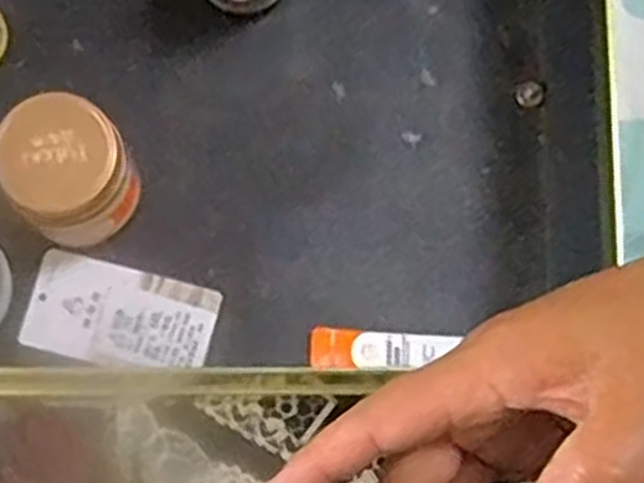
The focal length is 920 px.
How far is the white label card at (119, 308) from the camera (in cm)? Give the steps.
Opposite edges: (31, 293), (211, 342)
True size ≈ 9.1 cm
Size in pixels = √((211 - 31)² + (342 - 293)²) = 187 px
Depth = focal length · true size / size in pixels = 920 · 9.1 / 187 = 44.8 cm
